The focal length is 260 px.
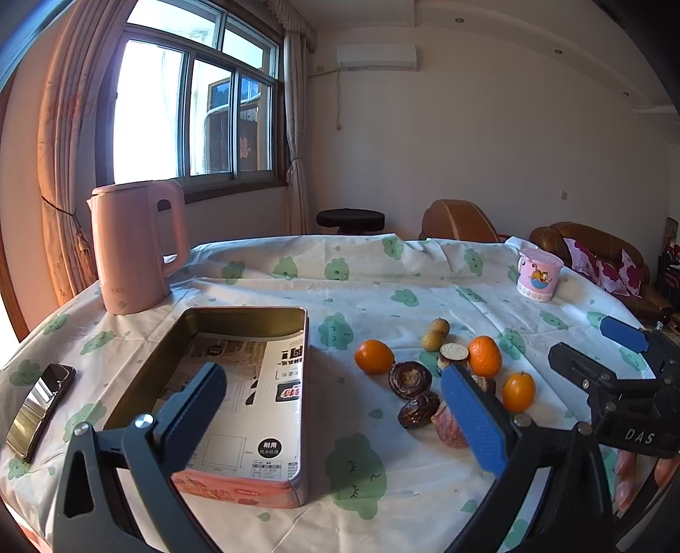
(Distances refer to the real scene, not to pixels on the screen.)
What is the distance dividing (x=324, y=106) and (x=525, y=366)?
277.4 centimetres

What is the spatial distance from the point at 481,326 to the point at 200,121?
71.86 inches

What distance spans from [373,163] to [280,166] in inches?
35.30

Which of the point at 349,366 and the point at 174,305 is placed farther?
the point at 174,305

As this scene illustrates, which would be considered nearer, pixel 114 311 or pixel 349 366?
pixel 349 366

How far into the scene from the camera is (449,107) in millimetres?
1849

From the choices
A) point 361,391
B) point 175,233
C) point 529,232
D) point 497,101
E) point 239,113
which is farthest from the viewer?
point 529,232

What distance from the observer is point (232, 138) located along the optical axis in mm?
1553

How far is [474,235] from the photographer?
122.8 centimetres

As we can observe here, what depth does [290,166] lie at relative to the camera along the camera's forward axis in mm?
2199

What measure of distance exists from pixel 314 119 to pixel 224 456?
9.242 ft

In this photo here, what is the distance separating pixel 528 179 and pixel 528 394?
2.75m

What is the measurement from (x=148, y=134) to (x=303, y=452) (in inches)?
60.41

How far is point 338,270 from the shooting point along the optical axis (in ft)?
1.53

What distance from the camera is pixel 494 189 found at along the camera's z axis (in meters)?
2.05

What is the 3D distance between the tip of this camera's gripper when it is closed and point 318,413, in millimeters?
107

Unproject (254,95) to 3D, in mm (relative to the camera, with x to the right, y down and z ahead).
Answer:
(-681, -1708, 1722)

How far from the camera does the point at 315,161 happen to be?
95.66 inches

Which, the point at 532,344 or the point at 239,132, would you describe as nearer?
the point at 532,344

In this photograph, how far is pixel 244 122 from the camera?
5.595ft

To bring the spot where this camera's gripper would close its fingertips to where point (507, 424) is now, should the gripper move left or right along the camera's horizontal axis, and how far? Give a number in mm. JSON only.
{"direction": "right", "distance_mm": 56}

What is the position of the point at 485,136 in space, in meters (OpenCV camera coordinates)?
(1.474, -1.494, 1.867)

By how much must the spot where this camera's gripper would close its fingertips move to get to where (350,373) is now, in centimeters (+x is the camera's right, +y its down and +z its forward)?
(1.8, 4.8, 12.5)

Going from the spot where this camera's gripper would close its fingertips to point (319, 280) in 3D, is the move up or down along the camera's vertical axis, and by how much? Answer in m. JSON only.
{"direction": "up", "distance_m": 0.052}

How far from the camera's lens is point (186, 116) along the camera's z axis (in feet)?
3.53

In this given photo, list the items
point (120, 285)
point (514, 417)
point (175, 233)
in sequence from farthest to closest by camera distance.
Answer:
point (175, 233)
point (120, 285)
point (514, 417)

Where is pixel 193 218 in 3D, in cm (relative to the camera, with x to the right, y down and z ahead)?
(-79.9, -41.5, 130.0)
